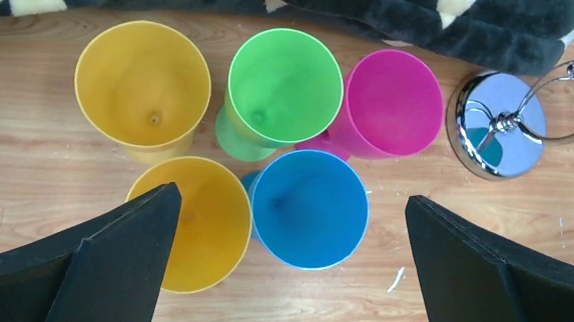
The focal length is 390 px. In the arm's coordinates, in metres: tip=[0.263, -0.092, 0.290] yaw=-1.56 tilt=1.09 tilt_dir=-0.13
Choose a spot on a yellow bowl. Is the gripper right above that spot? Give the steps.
Yellow bowl: pixel (214, 222)
Spot straight below the gripper: (247, 211)
Offset right in the image ≈ -0.016 m
Offset up in the image ≈ -0.007 m
Image right, in the arm's axes = (cos(yaw), sin(yaw)) = (cos(-1.56), sin(-1.56)) = (0.011, -1.000)
Image up, in the arm's axes = (-sin(yaw), cos(yaw)) = (1.000, 0.011)
Move = offset right · image right + offset up · image up = -0.016 · (0.011, -1.000) + (-0.007) · (1.000, 0.011) = (-0.007, 0.016) m
Goal = tip + move = (0.263, -0.092) + (-0.007, 0.016) = (0.256, -0.076) m
Length of the move = √((-0.007)² + 0.016²) = 0.017 m
Lined up (within 0.02 m)? 0.017 < 0.02, so yes
